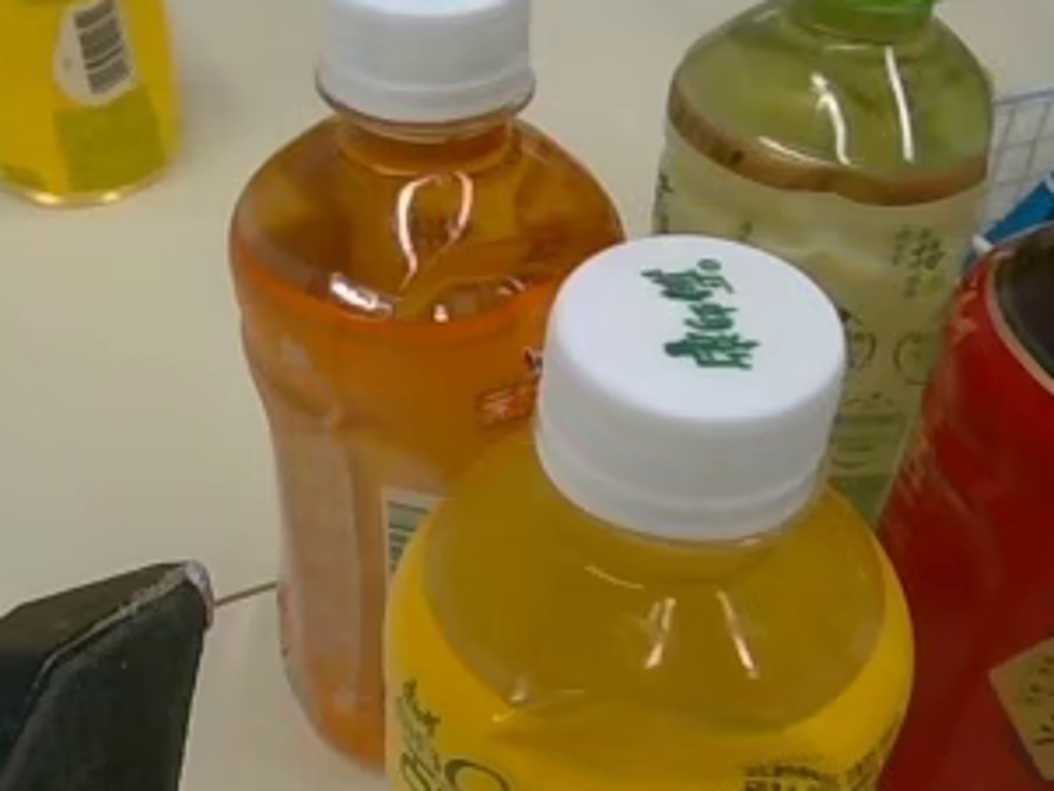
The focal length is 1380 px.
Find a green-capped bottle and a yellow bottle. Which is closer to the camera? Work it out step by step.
Green-capped bottle: pixel (838, 162), depth ≈ 23.5 cm
Yellow bottle: pixel (635, 719), depth ≈ 14.6 cm
Depths: 14.6 < 23.5
Answer: yellow bottle
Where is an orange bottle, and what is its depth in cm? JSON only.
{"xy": [418, 299], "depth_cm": 20.2}
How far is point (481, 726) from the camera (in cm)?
15.0
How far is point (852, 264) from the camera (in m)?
0.246
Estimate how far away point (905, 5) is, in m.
0.228
